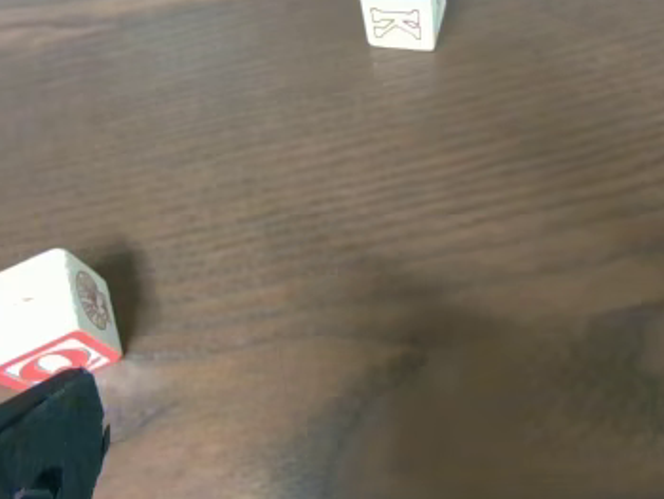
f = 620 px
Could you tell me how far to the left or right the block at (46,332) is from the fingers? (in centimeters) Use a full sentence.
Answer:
The left/right gap between the gripper fingers and the block at (46,332) measures 10.1 cm to the left.
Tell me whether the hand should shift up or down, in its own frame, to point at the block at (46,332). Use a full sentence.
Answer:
In the gripper's frame, the vertical direction toward the block at (46,332) is down.
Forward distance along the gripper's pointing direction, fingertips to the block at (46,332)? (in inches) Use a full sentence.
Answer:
The along-axis distance from the fingertips to the block at (46,332) works out to 2.8 in.
